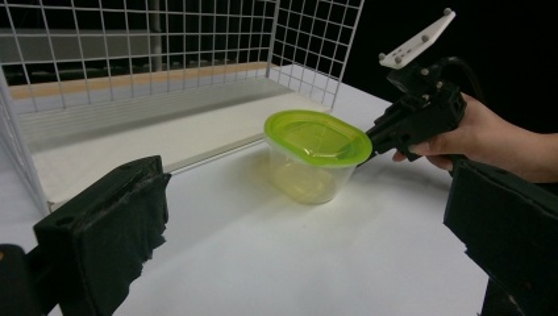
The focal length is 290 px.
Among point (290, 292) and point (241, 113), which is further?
point (241, 113)

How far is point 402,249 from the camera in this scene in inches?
10.15

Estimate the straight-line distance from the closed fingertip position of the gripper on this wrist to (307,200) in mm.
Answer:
177

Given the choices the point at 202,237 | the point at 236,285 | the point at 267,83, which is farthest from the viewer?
the point at 267,83

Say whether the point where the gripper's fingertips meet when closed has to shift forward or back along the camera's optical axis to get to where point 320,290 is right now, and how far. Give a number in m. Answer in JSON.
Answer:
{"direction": "forward", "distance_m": 0.095}

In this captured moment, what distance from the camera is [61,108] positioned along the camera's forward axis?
32.1cm

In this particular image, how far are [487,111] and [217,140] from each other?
288 mm

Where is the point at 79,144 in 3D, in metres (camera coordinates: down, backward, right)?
(-0.014, -0.274, -0.193)

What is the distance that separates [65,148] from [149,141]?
0.073 m

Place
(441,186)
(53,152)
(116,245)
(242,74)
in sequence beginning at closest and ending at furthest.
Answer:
(116,245)
(53,152)
(441,186)
(242,74)

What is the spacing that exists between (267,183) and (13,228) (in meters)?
0.206

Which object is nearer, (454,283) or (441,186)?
(454,283)

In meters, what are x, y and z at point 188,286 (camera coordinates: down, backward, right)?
(0.087, -0.193, -0.061)

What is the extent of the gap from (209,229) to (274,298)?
0.077m

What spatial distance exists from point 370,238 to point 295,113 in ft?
0.506

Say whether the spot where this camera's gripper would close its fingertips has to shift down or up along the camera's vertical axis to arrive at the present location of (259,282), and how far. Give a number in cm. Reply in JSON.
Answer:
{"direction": "down", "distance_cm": 8.2}

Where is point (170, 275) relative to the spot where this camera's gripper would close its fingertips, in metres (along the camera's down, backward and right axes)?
(0.074, -0.083, -0.085)

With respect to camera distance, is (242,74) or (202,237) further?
(242,74)

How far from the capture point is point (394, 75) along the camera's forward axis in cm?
28.7

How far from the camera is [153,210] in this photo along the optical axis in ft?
0.261

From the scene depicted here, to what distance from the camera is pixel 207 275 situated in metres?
0.202

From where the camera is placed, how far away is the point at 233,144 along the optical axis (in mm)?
333

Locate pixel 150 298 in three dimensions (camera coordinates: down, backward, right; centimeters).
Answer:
(8.9, -18.1, -8.2)

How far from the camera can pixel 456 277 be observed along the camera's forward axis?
0.242m

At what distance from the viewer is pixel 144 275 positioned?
193 millimetres

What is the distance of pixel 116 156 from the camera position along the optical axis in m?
0.270

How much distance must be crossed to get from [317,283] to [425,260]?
109 millimetres
